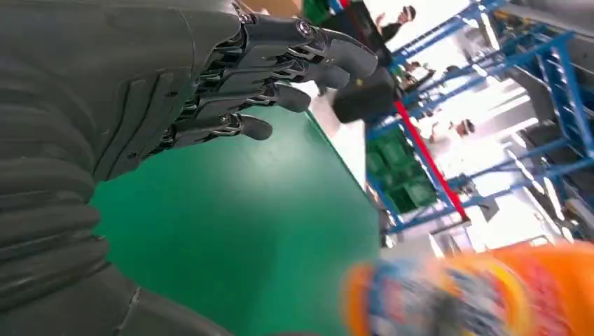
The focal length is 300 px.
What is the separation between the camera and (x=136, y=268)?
294 mm

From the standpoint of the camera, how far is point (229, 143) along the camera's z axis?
0.518 m

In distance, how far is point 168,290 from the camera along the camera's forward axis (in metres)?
0.310

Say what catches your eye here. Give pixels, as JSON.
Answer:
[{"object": "blurred bottle", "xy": [476, 298]}]
